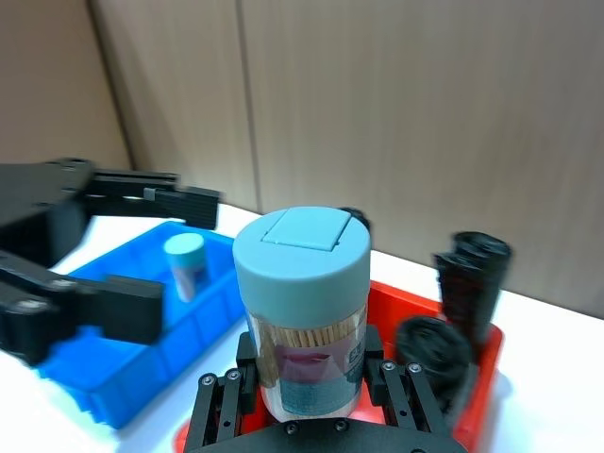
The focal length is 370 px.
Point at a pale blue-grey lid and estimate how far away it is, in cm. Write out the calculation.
Location: (303, 255)
Edge pixels: (236, 267), (369, 267)
Apparent span = 369 - 236 = 133 px
Actual span ≈ 4.1 cm
Distance from the camera = focal length × actual span / apparent span = 370 × 4.1 / 133 = 11.4 cm
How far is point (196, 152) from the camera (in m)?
0.736
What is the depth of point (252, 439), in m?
0.104
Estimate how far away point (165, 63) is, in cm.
68.0
